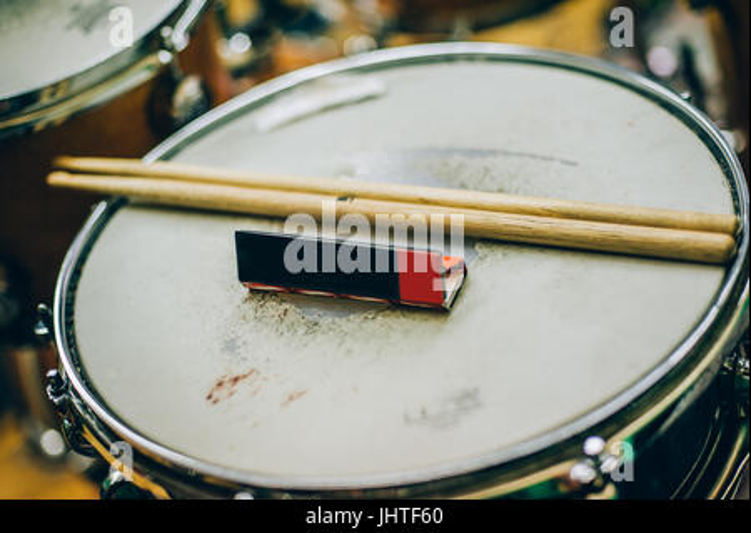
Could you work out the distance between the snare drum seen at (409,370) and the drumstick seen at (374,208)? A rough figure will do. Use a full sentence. Measured point to point, the snare drum seen at (409,370) and the drumstick seen at (374,208) are 105 mm apart.
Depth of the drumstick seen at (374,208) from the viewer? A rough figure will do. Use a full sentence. From the viewpoint of this photo, the drumstick seen at (374,208) is 645 mm away.
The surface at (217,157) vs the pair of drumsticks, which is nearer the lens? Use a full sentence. Looking at the surface at (217,157) and the pair of drumsticks, what sits nearer the lens is the pair of drumsticks.
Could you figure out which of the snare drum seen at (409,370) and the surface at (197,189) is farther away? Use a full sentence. Measured from the camera, the farther of the snare drum seen at (409,370) and the surface at (197,189) is the surface at (197,189).
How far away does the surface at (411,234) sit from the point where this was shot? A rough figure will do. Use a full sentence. The surface at (411,234) has a depth from the camera of 644 mm.
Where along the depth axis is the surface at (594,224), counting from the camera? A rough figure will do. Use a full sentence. The camera is separated from the surface at (594,224) by 609 mm.
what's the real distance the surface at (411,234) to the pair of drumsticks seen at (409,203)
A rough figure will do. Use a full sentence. distance from the surface at (411,234) to the pair of drumsticks seen at (409,203) is roughly 18 mm
